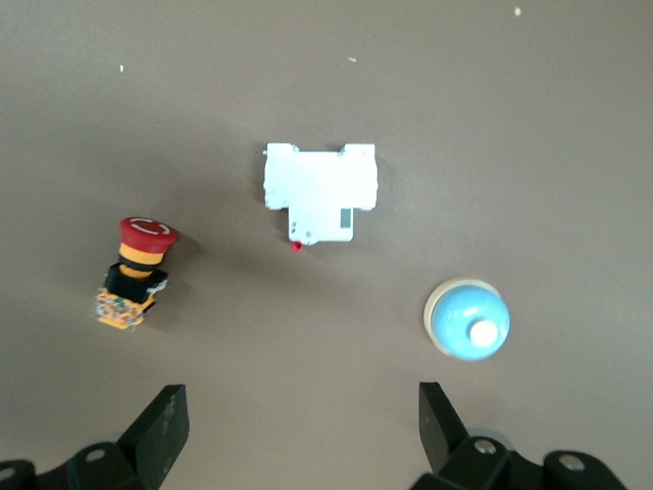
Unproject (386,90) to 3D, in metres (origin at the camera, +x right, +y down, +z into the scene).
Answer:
(0.043, -0.117, 0.295)

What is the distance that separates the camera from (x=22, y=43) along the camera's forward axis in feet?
0.908

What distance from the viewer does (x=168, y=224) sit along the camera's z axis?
0.991ft

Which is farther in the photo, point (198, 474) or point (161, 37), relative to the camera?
point (198, 474)

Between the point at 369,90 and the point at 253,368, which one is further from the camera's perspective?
the point at 253,368

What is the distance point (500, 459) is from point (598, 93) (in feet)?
1.036

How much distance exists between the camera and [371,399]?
1.098ft

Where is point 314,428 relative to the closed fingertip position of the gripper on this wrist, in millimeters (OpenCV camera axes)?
(-1, 95, 172)

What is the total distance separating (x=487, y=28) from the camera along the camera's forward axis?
0.292 m

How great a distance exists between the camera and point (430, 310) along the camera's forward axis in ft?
1.034

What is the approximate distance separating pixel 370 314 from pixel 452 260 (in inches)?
3.13

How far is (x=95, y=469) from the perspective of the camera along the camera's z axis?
9.8 cm

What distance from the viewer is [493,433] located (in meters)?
0.346

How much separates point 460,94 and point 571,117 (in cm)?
9.1

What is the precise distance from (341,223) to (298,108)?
0.094 metres

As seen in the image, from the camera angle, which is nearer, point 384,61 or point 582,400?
point 384,61

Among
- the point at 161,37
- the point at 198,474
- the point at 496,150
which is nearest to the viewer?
the point at 161,37

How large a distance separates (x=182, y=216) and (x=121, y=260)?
0.053 m

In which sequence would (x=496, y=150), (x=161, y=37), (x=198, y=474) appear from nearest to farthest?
(x=161, y=37) < (x=496, y=150) < (x=198, y=474)

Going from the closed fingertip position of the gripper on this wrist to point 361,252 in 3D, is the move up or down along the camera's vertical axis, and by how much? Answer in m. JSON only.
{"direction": "up", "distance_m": 0.055}

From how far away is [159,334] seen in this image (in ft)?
1.035

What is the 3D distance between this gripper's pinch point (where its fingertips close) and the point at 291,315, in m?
0.157

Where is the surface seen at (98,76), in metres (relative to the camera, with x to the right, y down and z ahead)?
(-0.166, -0.123, 0.283)

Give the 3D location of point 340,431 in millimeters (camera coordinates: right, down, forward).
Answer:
(10, 158, 337)

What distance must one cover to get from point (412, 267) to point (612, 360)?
199mm

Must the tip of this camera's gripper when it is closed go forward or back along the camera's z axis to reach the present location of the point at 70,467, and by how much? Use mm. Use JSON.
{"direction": "back", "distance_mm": 65}

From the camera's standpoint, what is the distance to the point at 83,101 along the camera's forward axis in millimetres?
285
